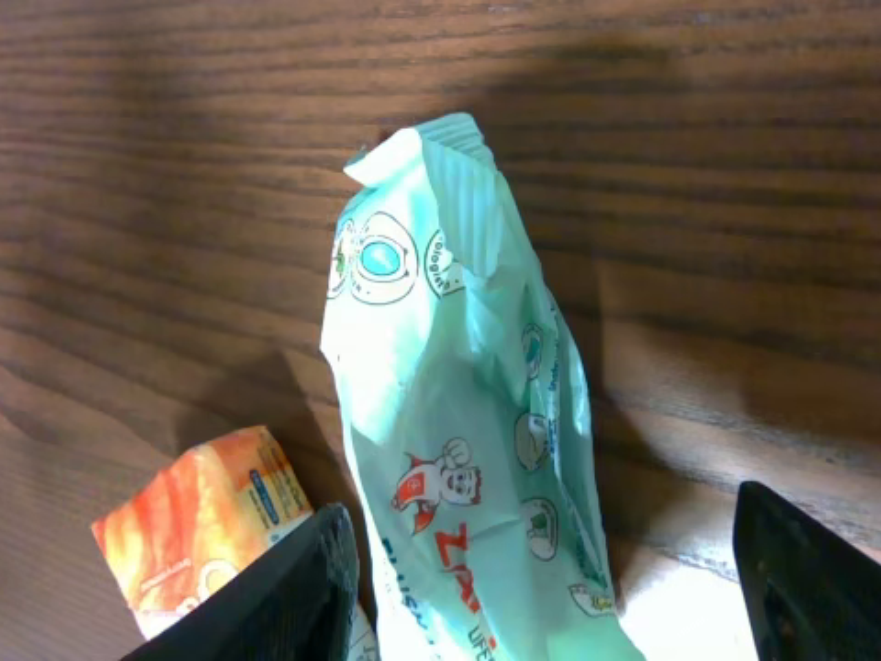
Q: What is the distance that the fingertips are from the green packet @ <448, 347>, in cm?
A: My estimate: 3.4 centimetres.
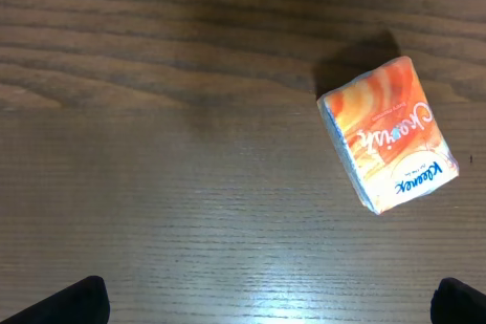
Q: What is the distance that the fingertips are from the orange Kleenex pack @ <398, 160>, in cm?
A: My estimate: 11.9 centimetres.
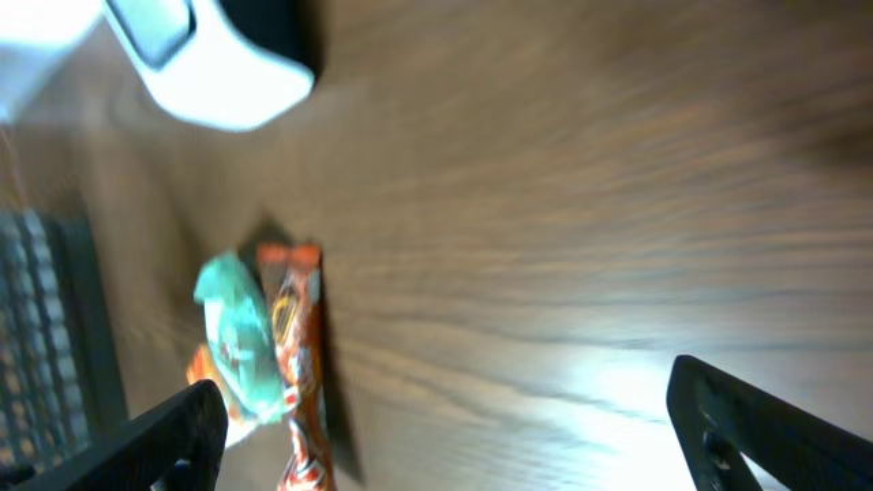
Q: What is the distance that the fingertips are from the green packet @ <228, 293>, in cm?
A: My estimate: 23.1 centimetres.
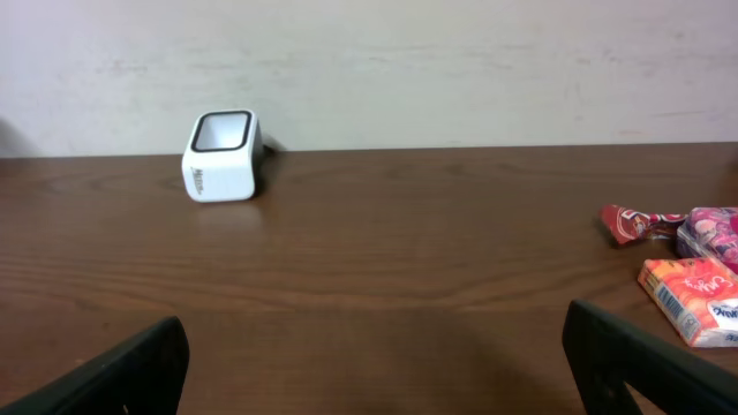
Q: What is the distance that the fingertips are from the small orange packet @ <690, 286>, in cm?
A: My estimate: 32.2 centimetres.
